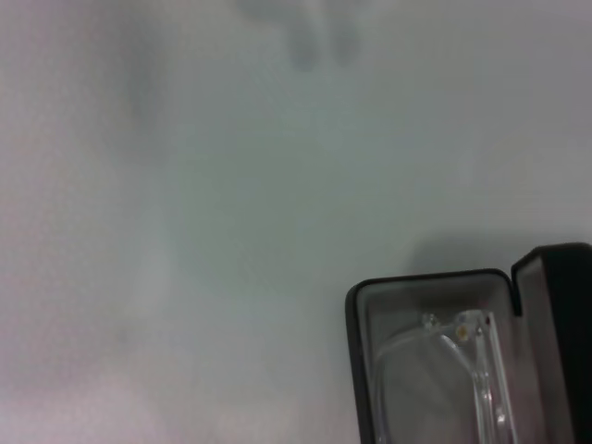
> Measure how far the spot at pixel (x=304, y=124) and the spot at pixel (x=524, y=251) are from each other.
a. 12 centimetres b. 3 centimetres c. 6 centimetres d. 24 centimetres
a
> Please estimate how far the spot at pixel (x=24, y=194) lies from the spot at pixel (x=190, y=189).
a. 7 centimetres b. 10 centimetres c. 4 centimetres
a
> What depth would a depth sensor at the camera report for the spot at pixel (x=304, y=124)?
a. 26 centimetres b. 37 centimetres
a
